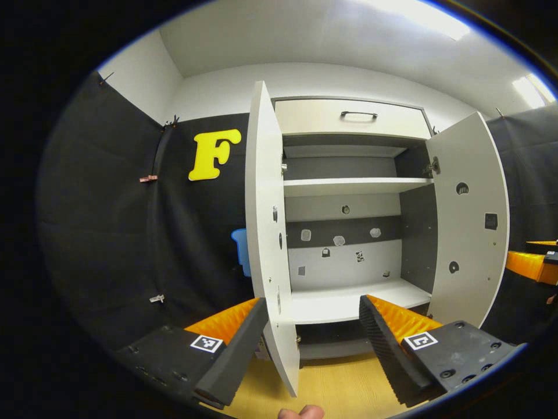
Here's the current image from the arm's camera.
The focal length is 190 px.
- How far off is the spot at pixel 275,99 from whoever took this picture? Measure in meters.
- 0.466 meters.
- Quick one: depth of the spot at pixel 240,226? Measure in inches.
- 32.6 inches.
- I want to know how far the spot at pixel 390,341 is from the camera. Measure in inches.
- 2.2 inches.
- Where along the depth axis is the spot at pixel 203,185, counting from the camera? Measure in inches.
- 33.9 inches.
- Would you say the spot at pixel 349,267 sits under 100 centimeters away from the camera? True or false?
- True.
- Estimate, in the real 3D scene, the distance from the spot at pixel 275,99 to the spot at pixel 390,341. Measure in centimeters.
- 60.8 centimeters.
